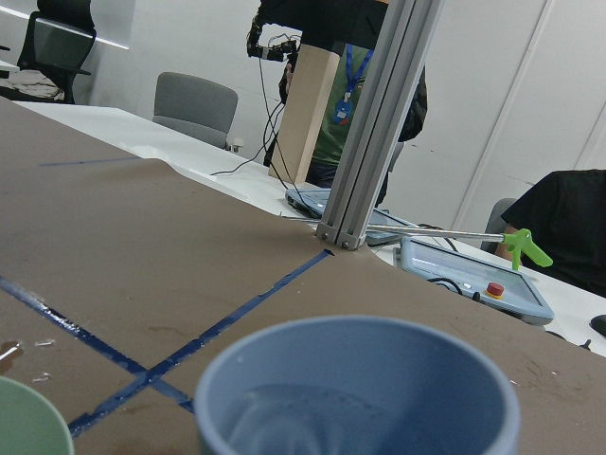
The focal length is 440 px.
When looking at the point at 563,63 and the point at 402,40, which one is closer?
the point at 402,40

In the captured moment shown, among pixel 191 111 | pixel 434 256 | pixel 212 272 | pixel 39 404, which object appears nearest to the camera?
pixel 39 404

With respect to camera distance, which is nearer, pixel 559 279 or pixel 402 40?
pixel 402 40

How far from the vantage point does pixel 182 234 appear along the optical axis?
1.713 feet

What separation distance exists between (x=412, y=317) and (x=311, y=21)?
99.3 centimetres

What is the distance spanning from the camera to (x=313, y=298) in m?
0.467

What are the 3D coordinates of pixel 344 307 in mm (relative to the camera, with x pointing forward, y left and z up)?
(468, -43, -87)

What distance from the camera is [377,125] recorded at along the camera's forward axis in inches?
22.53

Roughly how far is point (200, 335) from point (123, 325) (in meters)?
0.059

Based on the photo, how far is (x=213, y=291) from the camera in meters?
0.421

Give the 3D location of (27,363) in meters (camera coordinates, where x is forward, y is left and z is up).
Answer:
(0.277, 0.175, -0.087)

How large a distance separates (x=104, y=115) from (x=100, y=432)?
1456 millimetres

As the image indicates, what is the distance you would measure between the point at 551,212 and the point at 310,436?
4.523ft

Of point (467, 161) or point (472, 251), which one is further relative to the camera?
point (467, 161)

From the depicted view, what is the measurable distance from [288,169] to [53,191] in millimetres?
843

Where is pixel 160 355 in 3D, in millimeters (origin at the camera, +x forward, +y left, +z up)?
(317, 104, -94)

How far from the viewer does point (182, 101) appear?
2.423 metres

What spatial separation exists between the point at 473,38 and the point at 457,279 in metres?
1.809

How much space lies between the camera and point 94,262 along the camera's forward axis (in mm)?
410

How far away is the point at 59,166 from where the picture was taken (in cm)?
61.7

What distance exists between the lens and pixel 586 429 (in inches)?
15.11

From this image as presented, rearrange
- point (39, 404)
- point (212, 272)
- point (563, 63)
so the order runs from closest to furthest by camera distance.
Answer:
point (39, 404)
point (212, 272)
point (563, 63)

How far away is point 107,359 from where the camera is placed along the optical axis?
0.985 feet
